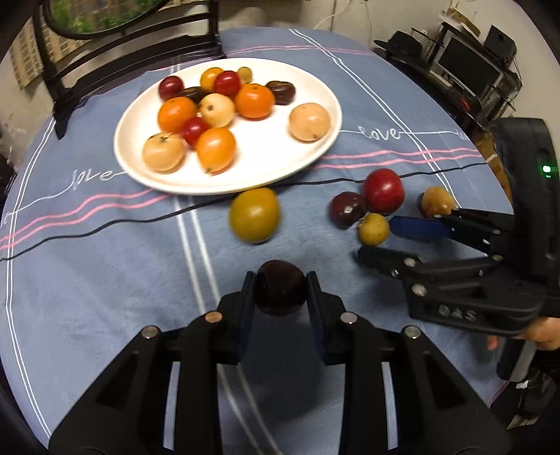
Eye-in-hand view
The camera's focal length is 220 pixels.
Input: distance camera the point at (428, 140)
Output: 25.4cm
Input: distance camera the point at (333, 258)
Output: 16.8cm
Input: distance camera the point at (287, 187)
Output: 19.2cm
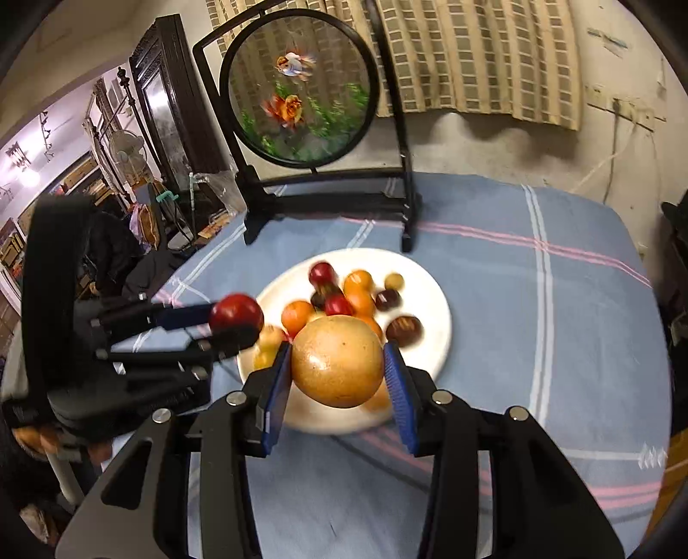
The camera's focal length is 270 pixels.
Input: distance camera the point at (255, 112)
Output: 38.9cm
Input: distance camera the point at (488, 94)
Output: 58.0cm
Input: distance camera the point at (170, 363)
Output: 10.6cm
